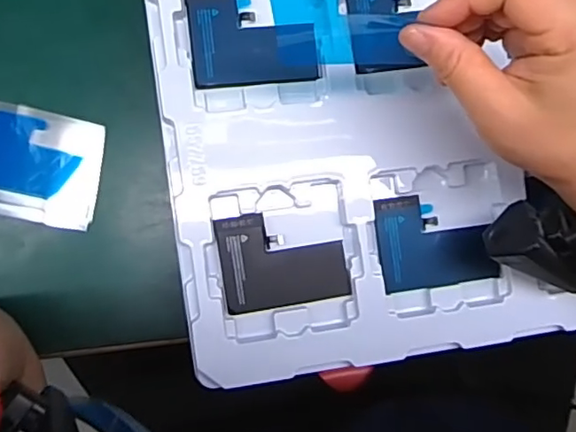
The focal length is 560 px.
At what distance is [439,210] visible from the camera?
35.5cm

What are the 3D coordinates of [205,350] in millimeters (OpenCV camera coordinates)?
(-49, 79, 329)

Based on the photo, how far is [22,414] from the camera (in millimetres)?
229

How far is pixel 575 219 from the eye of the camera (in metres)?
0.298

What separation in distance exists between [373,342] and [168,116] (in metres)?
0.182

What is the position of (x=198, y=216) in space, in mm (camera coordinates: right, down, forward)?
(-53, 0, 331)

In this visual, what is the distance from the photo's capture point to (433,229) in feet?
1.165

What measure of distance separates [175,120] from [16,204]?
0.536 feet

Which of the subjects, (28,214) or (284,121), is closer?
(284,121)

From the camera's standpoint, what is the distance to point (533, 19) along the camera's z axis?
0.747ft

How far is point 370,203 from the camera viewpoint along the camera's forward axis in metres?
0.344

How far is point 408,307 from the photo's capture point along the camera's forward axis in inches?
13.71

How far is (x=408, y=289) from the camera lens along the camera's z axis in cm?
35.2

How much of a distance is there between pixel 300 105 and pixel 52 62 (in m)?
0.201

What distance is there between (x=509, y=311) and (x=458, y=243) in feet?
0.172

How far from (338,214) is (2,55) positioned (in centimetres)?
27.8

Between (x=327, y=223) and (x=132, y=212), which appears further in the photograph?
(x=132, y=212)

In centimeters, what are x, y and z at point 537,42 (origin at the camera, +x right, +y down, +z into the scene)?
(10.4, -7.3, 23.4)

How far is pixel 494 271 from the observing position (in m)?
0.358

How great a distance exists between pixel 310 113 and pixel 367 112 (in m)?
0.035

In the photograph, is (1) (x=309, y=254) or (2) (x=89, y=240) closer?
(1) (x=309, y=254)
